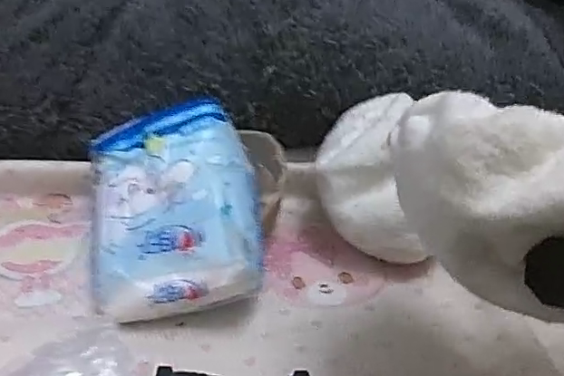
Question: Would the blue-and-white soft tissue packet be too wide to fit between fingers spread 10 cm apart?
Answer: No

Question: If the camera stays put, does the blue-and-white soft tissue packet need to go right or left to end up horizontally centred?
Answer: right

